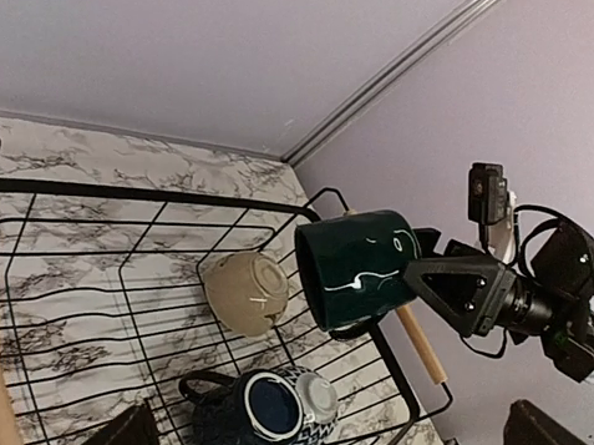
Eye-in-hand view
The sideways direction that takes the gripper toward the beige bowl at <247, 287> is left.
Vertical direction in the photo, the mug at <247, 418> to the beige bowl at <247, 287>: up.
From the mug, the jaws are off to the right as seen in the photo.
